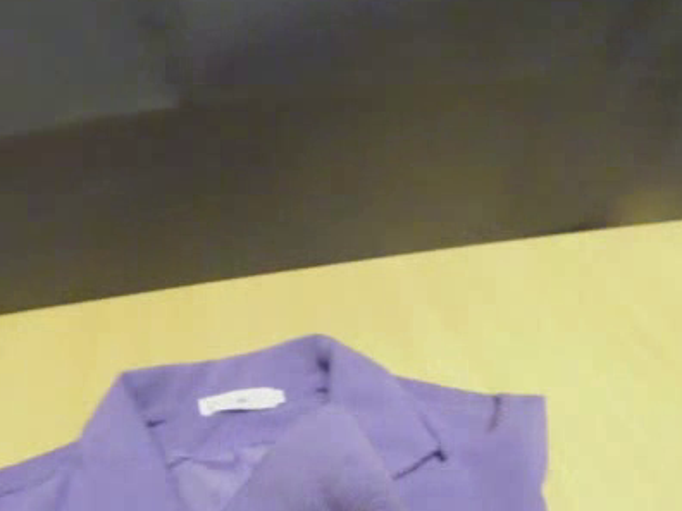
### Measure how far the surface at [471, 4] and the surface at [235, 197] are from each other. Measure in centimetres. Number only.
26

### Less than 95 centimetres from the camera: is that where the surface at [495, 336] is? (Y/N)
Y

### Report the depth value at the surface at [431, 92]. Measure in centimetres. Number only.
42

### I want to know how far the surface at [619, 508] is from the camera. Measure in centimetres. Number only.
24

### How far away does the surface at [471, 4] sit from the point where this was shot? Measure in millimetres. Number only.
373

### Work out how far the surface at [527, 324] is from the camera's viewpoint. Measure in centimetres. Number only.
40

